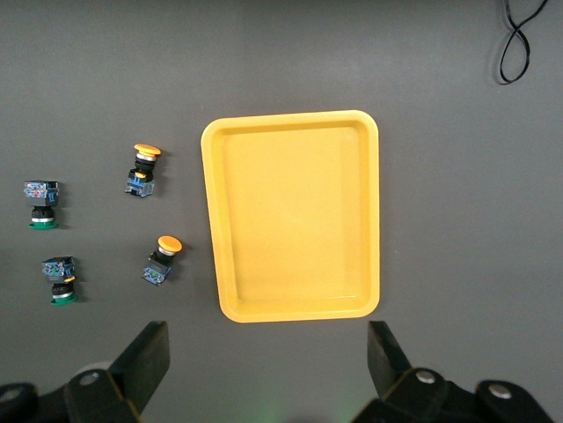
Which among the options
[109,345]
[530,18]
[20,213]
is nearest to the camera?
[530,18]

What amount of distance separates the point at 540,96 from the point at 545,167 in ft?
0.360

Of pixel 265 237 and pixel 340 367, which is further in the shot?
pixel 340 367

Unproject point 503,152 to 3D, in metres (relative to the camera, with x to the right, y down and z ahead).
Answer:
(0.344, -0.094, 0.528)

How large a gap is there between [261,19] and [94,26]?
253mm

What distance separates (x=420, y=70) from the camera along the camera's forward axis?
0.506 meters

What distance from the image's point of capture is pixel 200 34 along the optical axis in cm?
50.6

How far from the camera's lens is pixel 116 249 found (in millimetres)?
587

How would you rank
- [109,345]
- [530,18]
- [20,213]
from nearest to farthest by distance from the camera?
[530,18], [20,213], [109,345]

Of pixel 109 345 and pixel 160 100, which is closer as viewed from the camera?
pixel 160 100

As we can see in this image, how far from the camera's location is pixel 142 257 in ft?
1.932

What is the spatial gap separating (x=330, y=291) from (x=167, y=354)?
459 mm

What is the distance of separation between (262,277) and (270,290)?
28 mm

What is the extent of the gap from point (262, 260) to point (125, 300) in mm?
262

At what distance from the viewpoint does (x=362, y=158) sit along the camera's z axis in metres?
0.530

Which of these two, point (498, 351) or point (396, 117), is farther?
point (498, 351)

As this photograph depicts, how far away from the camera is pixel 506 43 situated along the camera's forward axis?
494mm

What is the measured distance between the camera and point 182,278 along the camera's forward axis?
594mm

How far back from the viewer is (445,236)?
22.09 inches

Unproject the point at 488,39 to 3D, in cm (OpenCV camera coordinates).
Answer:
(30.0, -25.4, 49.4)

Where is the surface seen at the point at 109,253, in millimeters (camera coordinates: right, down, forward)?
(-303, 70, 589)

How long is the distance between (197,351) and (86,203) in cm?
32.6

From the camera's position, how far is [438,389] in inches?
3.87
